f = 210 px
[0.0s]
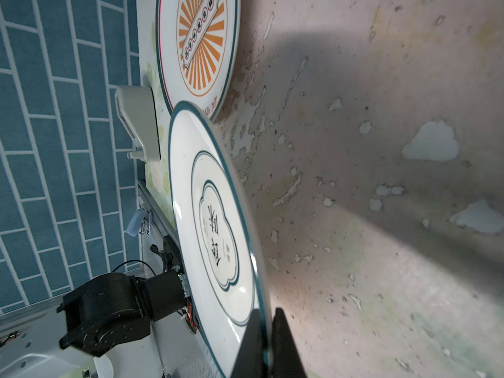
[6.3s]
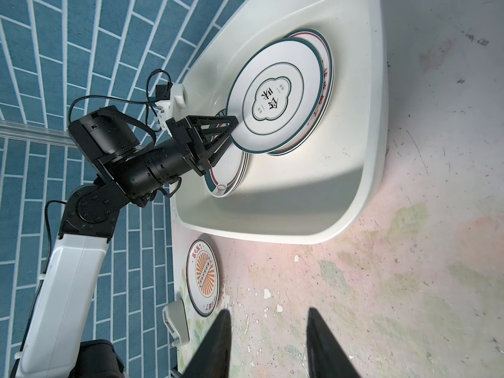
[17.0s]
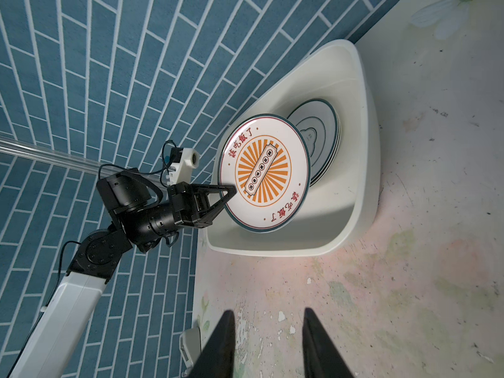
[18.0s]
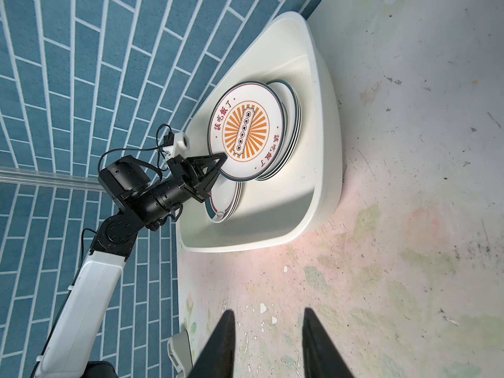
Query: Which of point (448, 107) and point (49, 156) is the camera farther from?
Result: Point (49, 156) is farther.
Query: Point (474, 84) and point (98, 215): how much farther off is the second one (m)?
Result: Approximately 0.581m.
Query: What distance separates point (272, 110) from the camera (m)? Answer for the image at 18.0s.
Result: Somewhere near 0.397m.
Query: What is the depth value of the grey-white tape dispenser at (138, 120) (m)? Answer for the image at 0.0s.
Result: Roughly 0.373m from the viewpoint.
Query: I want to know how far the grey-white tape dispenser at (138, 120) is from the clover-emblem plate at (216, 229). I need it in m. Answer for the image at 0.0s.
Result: 0.309m or so.
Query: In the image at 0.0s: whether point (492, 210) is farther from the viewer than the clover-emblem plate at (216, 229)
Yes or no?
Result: No
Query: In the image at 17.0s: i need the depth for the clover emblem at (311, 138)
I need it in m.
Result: Maybe 0.437m.
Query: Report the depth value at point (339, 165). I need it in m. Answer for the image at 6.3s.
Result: Around 0.287m.
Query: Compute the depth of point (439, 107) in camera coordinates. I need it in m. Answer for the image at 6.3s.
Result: That's 0.211m.
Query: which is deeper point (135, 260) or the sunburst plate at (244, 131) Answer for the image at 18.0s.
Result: Point (135, 260) is the more distant one.
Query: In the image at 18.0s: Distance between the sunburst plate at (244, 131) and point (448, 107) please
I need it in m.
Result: Best guess: 0.311m.
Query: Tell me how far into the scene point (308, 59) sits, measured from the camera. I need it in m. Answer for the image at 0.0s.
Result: Approximately 0.139m.
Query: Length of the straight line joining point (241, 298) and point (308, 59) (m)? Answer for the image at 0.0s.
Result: 0.147m
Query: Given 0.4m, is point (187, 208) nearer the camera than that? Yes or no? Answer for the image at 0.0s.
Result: Yes
